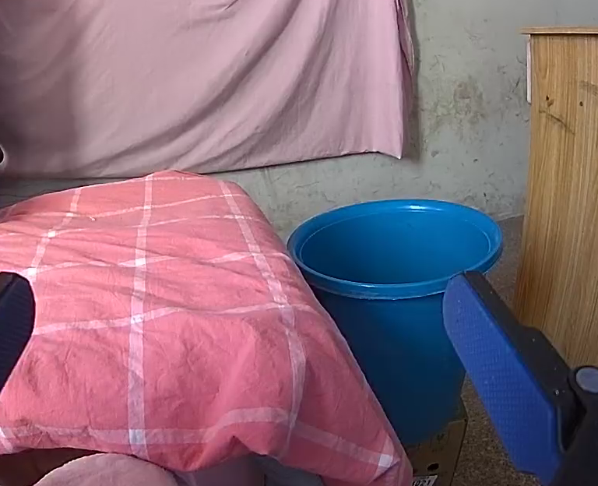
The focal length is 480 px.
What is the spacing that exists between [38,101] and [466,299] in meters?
1.409

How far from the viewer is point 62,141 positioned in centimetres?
126.0

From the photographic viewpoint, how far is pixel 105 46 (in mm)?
1195

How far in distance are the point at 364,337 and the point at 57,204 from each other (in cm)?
43.7

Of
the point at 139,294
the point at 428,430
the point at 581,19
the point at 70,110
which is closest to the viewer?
the point at 139,294

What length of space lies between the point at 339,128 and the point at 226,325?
4.033 feet

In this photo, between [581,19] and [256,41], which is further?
[581,19]

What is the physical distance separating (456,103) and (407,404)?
4.164 feet

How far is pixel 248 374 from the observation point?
0.895 ft

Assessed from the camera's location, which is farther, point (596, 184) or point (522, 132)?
point (522, 132)

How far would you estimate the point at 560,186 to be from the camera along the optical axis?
0.807 meters

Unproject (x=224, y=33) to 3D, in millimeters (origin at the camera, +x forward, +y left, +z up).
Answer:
(1254, 206, 590)

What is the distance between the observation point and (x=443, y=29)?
4.737ft

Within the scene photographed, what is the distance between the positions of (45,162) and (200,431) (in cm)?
127.6

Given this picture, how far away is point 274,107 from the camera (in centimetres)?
135.7

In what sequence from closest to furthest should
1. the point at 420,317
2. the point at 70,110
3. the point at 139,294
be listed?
the point at 139,294 → the point at 420,317 → the point at 70,110

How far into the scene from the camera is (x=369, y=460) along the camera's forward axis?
307 mm

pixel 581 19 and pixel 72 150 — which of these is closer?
pixel 72 150

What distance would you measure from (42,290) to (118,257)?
0.265ft

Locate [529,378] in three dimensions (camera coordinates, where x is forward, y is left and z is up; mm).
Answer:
(79, -42, -27)

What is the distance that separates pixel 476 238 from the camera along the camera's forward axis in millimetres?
593

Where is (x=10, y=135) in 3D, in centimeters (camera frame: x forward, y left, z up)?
(121.0, 85.4, 28.9)

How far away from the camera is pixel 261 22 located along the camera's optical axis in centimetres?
125.7
